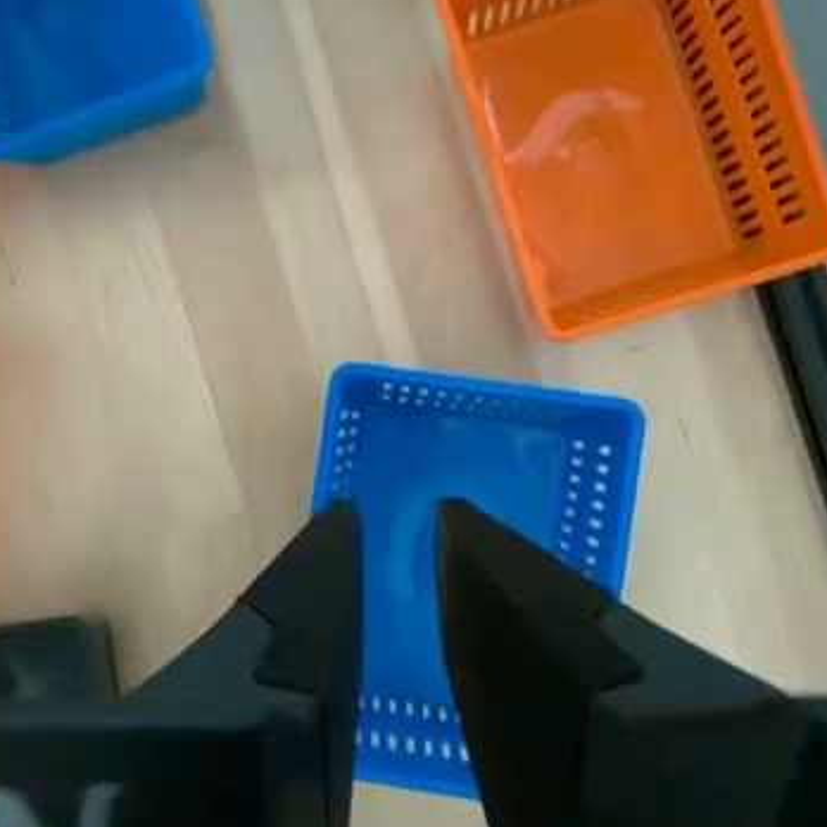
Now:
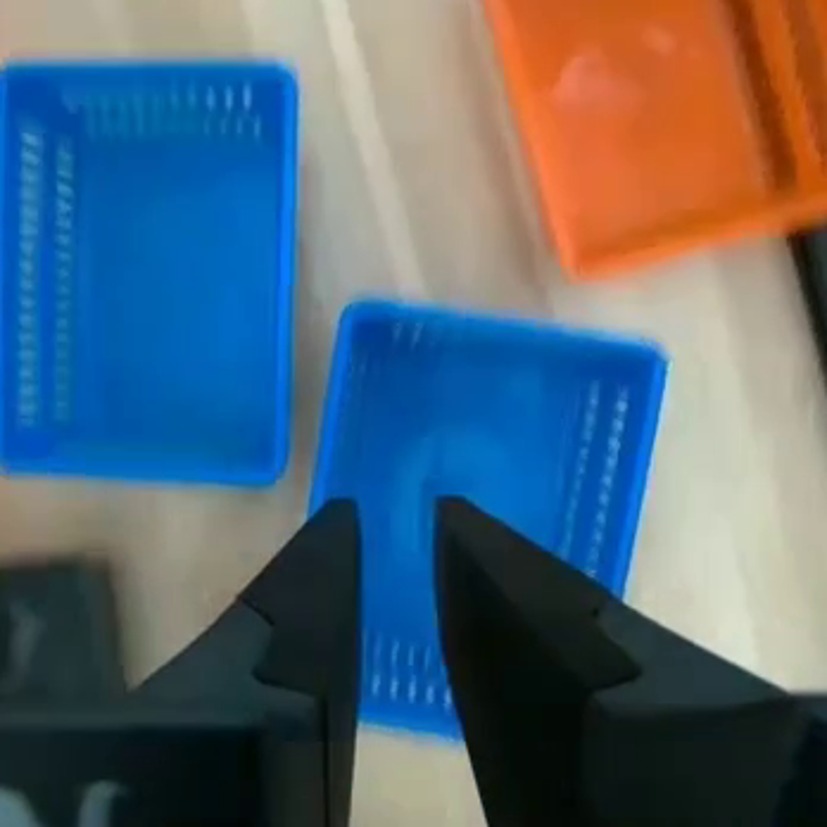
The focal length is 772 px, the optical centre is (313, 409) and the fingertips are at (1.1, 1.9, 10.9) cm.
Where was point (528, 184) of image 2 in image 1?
[506, 245]
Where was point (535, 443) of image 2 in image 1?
[523, 497]
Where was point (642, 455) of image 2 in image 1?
[622, 509]
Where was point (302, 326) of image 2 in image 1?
[292, 392]
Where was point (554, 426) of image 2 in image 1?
[540, 481]
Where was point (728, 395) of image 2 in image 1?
[708, 449]
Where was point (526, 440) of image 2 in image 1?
[514, 495]
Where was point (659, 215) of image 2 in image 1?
[632, 276]
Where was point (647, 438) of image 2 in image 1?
[629, 492]
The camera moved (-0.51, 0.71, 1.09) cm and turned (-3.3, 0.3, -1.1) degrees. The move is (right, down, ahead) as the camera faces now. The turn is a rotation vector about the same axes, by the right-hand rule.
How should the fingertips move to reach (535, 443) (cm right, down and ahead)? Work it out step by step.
In image 1: (523, 497)
Lens distortion: small
Without the rotation = (523, 497) rotated by (3.3, -0.3, 1.1) degrees = (516, 456)
Disparity in x = 516 - 535 = -19 px
Pixels from centre = 516 - 313 = 203 px
Depth = (focal length · move right - pixels from centre · move ahead) / disparity = (772 · (-0.51) - 203 · 1.09) / (-19) = (-393.72 - 221.27) / (-19) = -614.99 / (-19) = 32.4 cm
Right of the camera = (x - centre x) · depth / focal length = (535 - 313) · 32.4 / 772 = 9.3 cm
Down from the camera = (y - centre y) · depth / focal length = (443 - 409) · 32.4 / 772 = 1.4 cm
From the fingertips = (right, down, depth) - fingertips = (9.3, 1.4, 32.4) - (1.1, 1.9, 10.9) = (8.2, -0.5, 21.5) cm
Between the fingers? no
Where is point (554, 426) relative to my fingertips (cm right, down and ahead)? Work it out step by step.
In image 1: (540, 481)
Lens distortion: small
Without the rotation = (540, 481) rotated by (3.3, -0.3, 1.1) degrees = (534, 441)
Disparity in x = 534 - 554 = -20 px
Pixels from centre = 534 - 313 = 221 px
Depth = (focal length · move right - pixels from centre · move ahead) / disparity = (772 · (-0.51) - 221 · 1.09) / (-20) = (-393.72 - 240.89) / (-20) = -634.61 / (-20) = 31.7 cm
Right of the camera = (x - centre x) · depth / focal length = (554 - 313) · 31.7 / 772 = 9.9 cm
Down from the camera = (y - centre y) · depth / focal length = (426 - 409) · 31.7 / 772 = 0.7 cm
From the fingertips = (right, down, depth) - fingertips = (9.9, 0.7, 31.7) - (1.1, 1.9, 10.9) = (8.8, -1.2, 20.8) cm
Between the fingers? no
